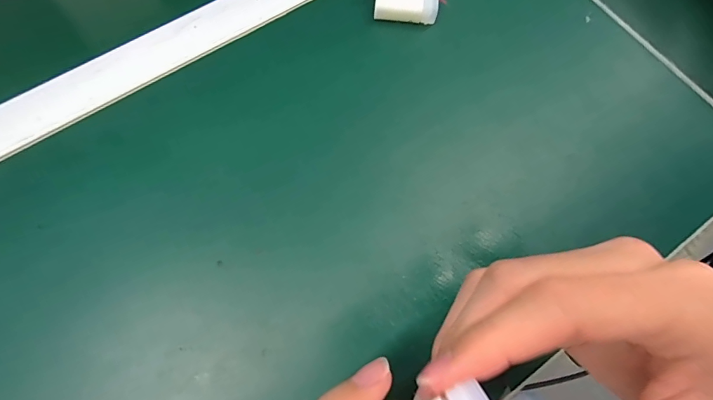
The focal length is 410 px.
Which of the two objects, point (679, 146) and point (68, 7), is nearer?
point (679, 146)

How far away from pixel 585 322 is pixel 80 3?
70.63 inches

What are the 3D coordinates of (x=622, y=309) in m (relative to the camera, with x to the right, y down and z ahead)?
(0.082, 0.034, 0.130)

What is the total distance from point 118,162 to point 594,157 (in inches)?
16.14

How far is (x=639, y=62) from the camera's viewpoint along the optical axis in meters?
0.31

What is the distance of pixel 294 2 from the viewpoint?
31.0cm

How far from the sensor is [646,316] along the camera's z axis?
0.13m

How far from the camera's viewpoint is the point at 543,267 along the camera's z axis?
15.4 cm

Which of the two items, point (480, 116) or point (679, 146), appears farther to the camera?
point (480, 116)

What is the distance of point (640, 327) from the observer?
0.429ft

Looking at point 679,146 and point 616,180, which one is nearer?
point 679,146

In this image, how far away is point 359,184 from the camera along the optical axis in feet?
1.43

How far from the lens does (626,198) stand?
0.36 metres

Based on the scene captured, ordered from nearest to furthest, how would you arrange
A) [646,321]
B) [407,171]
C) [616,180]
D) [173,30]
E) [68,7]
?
[646,321] < [173,30] < [616,180] < [407,171] < [68,7]

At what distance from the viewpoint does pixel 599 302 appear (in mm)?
130

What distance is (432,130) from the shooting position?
1.345 feet

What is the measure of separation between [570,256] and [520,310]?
4.1 centimetres

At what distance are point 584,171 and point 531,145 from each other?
0.164 ft

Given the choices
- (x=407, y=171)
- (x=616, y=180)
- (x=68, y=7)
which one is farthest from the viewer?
(x=68, y=7)

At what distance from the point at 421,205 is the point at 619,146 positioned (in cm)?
18.3

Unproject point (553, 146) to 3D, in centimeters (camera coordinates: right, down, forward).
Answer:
(18.1, -5.0, 37.9)

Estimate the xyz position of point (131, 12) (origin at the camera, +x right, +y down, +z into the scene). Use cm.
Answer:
(-86.1, -71.8, 150.0)

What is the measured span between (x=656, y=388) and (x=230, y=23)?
0.33m
